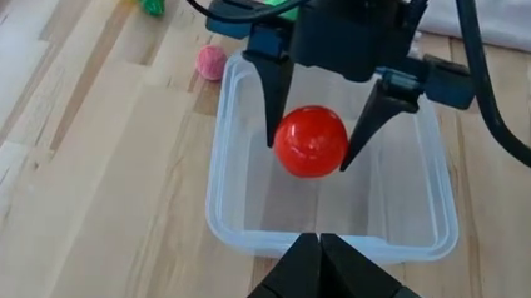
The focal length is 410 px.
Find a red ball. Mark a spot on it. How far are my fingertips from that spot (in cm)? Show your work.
Where the fingertips would meet: at (326, 255), depth: about 11.0 cm
Red ball: at (311, 140), depth: about 30.6 cm
Ahead = object depth - fingertip depth = 30.6 - 11.0 = 19.6 cm
Right of the fingertips: about 0.7 cm
Down from the fingertips: about -5.2 cm
Distance = sqrt(ahead^2 + right^2 + down^2) = sqrt(19.6^2 + 0.7^2 + (-5.2)^2) = 20.3 cm
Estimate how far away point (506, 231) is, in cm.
36.5
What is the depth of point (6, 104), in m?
0.356
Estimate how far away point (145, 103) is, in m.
0.379
